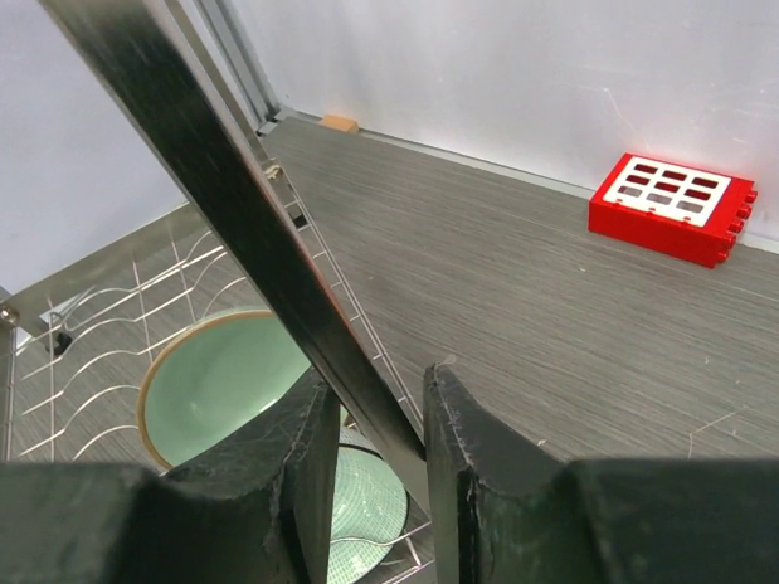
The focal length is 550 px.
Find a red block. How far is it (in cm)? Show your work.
Location: (671, 208)
Edge pixels: (602, 184), (741, 227)
Size in the image = sqrt((741 - 602)**2 + (227 - 184)**2) = 145 px
Actual size ~ 10.0 cm
Depth = focal length * actual size / size in the image = 550 * 10.0 / 145 = 37.9 cm
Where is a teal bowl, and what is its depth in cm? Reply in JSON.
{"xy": [230, 365], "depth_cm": 30.5}
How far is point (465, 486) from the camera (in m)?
0.068
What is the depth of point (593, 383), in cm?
36.0
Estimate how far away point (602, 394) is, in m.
0.353
